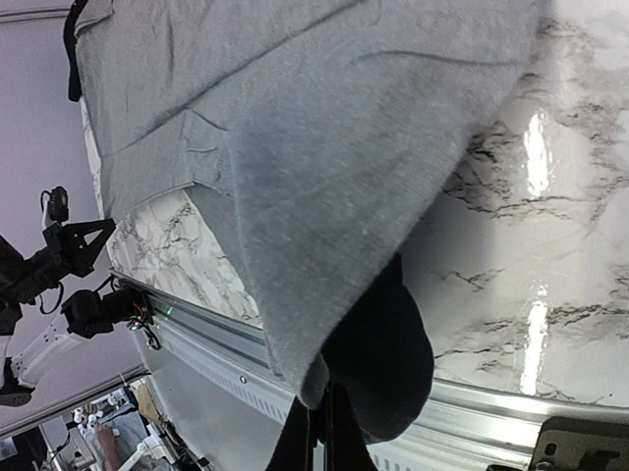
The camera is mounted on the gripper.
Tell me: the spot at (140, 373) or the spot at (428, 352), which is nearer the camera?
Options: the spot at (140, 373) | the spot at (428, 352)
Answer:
the spot at (428, 352)
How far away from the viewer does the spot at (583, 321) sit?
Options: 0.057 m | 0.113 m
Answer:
0.113 m
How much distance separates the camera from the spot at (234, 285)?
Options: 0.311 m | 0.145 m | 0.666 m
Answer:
0.311 m
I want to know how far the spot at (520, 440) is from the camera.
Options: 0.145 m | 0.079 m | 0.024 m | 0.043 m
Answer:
0.145 m
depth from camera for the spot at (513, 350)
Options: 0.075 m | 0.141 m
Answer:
0.141 m
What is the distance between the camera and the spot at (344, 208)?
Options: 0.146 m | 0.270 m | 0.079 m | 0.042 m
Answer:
0.146 m
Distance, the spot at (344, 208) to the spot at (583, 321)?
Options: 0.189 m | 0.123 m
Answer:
0.123 m
